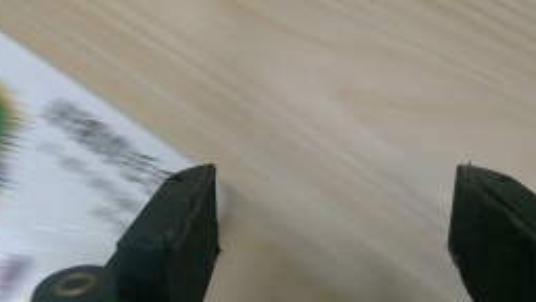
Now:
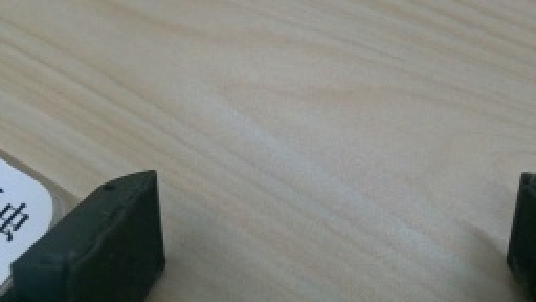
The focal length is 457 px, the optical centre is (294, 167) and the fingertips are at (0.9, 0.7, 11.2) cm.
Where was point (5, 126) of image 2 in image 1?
[150, 113]
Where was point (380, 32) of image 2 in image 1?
[471, 50]
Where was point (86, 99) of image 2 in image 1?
[222, 95]
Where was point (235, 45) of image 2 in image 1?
[348, 53]
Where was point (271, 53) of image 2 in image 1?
[379, 63]
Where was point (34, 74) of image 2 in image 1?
[173, 67]
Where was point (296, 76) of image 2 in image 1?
[400, 87]
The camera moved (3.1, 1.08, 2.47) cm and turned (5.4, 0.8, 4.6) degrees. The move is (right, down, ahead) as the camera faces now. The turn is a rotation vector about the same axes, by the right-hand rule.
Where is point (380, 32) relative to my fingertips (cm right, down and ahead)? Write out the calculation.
Match in image 1: (471, 50)
Lens distortion: small
With the camera's turn undone = (471, 50) rotated by (-5.4, -0.8, -4.6) degrees = (452, 82)
Shift in x = 452 - 380 = 72 px
Pixels from centre = 452 - 294 = 158 px
Depth = (focal length · move right - pixels from centre · move ahead) / shift = (457 · 3.1 - 158 · 2.47) / 72 = (1416.7 - 390.26) / 72 = 1026.44 / 72 = 14.3 cm
Right of the camera = (x - centre x) · depth / focal length = (380 - 294) · 14.3 / 457 = 2.7 cm
Down from the camera = (y - centre y) · depth / focal length = (32 - 167) · 14.3 / 457 = -4.2 cm
From the fingertips = (right, down, depth) - fingertips = (2.7, -4.2, 14.3) - (0.9, 0.7, 11.2) = (1.8, -4.9, 3.1) cm
Would the fingertips close on that exact spot? no
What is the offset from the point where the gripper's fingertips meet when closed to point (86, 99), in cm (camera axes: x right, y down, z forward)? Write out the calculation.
Match in image 1: (222, 95)
Lens distortion: small
With the camera's turn undone = (222, 95) rotated by (-5.4, -0.8, -4.6) degrees = (212, 145)
Shift in x = 212 - 86 = 126 px
Pixels from centre = 212 - 294 = -82 px
Depth = (focal length · move right - pixels from centre · move ahead) / shift = (457 · 3.1 - (-82) · 2.47) / 126 = (1416.7 - (-202.54)) / 126 = 1619.24 / 126 = 12.9 cm
Right of the camera = (x - centre x) · depth / focal length = (86 - 294) · 12.9 / 457 = -5.9 cm
Down from the camera = (y - centre y) · depth / focal length = (99 - 167) · 12.9 / 457 = -1.9 cm
From the fingertips = (right, down, depth) - fingertips = (-5.9, -1.9, 12.9) - (0.9, 0.7, 11.2) = (-6.8, -2.6, 1.7) cm
Would the fingertips close on that exact spot? no
